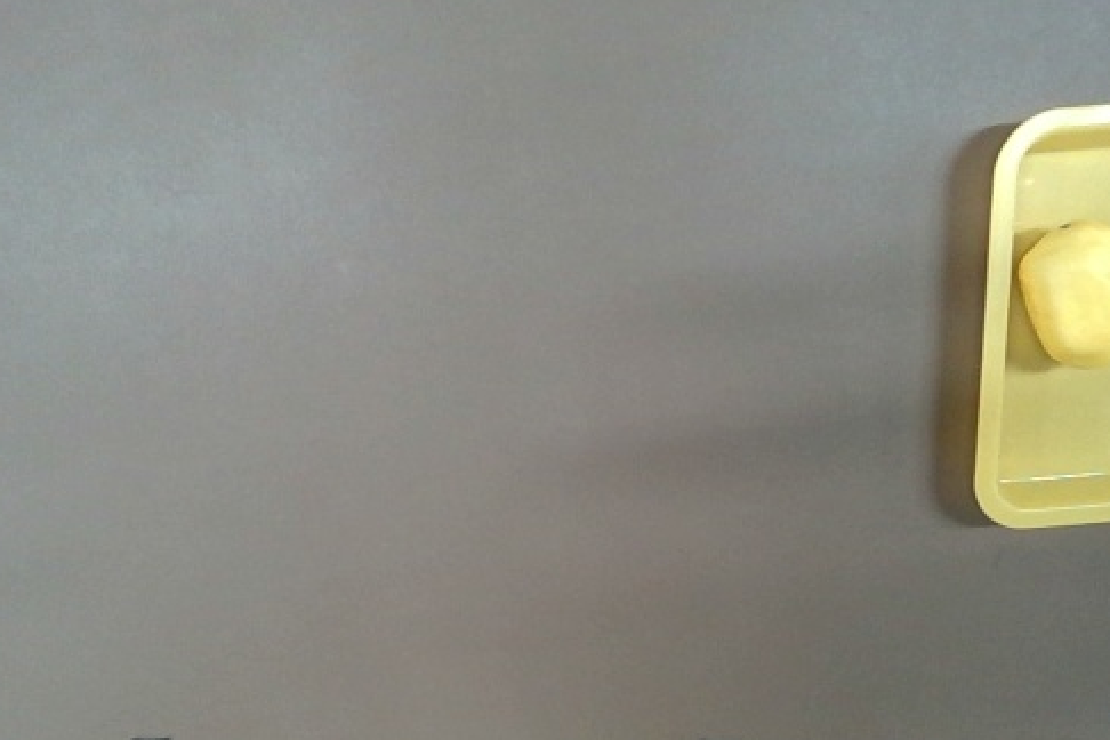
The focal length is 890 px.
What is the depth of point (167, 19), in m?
0.525
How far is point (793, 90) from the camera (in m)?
0.532
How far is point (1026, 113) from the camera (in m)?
0.535
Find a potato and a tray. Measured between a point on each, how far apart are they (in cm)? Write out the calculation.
Potato: at (1076, 284), depth ≈ 53.8 cm
Tray: at (1108, 444), depth ≈ 58.7 cm
Gap in the image plane ≈ 11.1 cm
Depth gap = 58.7 - 53.8 = 4.9 cm
Total distance = √(gap in the image plane² + depth gap²) = √(11.1² + 4.9²) = 12.1 cm
